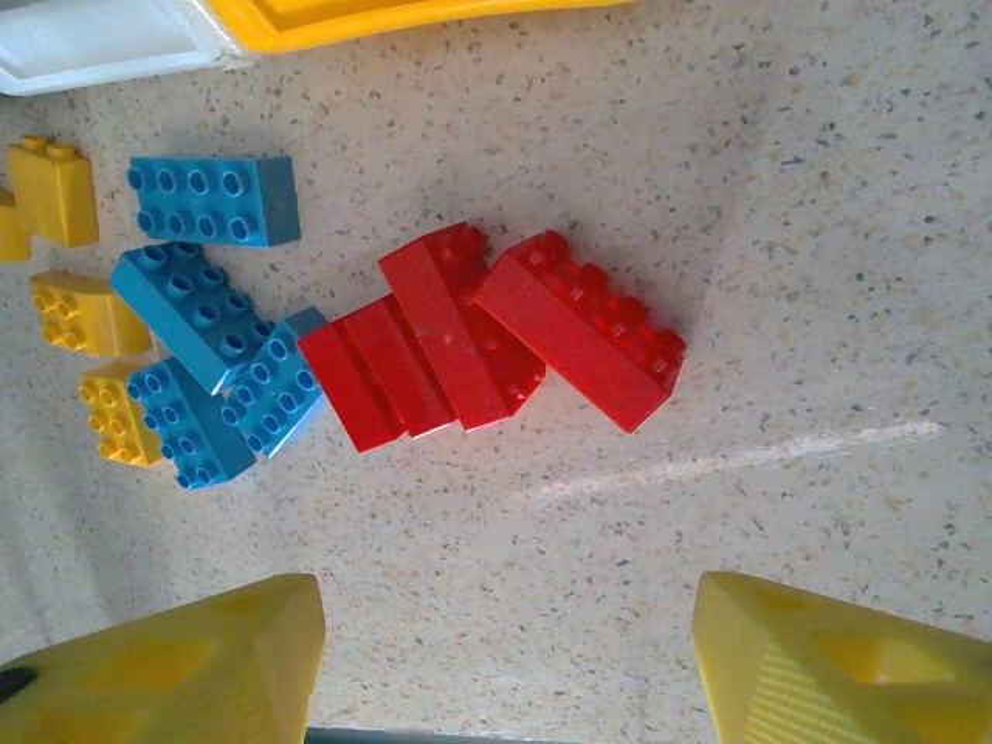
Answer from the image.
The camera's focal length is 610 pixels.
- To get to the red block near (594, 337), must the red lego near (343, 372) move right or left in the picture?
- Right.
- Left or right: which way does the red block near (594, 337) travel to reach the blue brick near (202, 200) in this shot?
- Left.
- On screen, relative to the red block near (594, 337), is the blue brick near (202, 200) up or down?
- Up.
